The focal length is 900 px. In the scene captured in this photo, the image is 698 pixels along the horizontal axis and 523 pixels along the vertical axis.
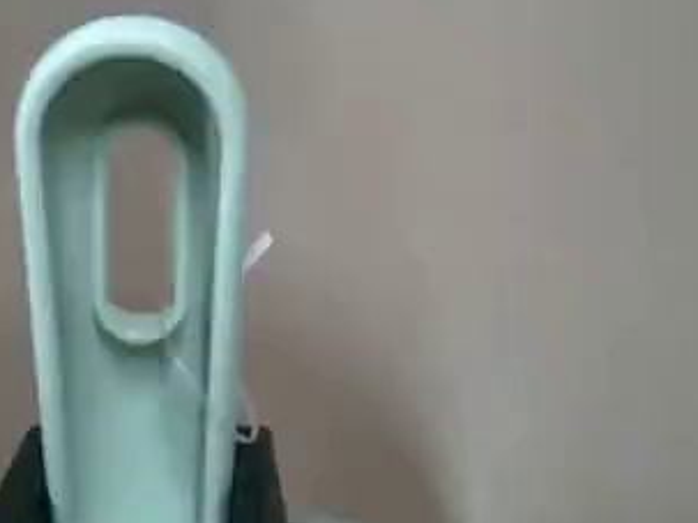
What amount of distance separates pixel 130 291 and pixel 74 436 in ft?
0.51

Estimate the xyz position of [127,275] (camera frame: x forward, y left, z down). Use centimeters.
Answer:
(28.8, 7.3, 0.5)

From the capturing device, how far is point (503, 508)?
33.1 cm

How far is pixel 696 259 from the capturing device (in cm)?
32.7

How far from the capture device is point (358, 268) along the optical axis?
0.32 m

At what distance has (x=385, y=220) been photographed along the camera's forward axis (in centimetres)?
31.6

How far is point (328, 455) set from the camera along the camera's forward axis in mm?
323

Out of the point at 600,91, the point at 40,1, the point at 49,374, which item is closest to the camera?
the point at 49,374

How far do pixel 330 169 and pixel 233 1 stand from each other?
67 millimetres

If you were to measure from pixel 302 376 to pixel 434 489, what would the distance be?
0.06 metres

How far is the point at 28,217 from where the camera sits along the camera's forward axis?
117 mm

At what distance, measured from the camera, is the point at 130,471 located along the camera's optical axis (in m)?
0.14

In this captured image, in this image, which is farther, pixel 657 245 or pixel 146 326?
pixel 657 245

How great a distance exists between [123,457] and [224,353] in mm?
29

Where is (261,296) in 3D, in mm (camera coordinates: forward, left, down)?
(315, 31, 12)

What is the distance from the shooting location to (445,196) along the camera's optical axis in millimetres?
317

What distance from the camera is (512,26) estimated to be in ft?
1.03

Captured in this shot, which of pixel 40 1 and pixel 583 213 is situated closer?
pixel 40 1

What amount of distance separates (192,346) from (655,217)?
227 millimetres

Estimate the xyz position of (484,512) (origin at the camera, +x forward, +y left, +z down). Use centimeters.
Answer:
(33.0, -4.5, 8.7)

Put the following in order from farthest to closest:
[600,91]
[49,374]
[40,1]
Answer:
[600,91] → [40,1] → [49,374]

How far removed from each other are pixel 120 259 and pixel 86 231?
16.1 centimetres

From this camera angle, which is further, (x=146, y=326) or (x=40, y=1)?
(x=40, y=1)
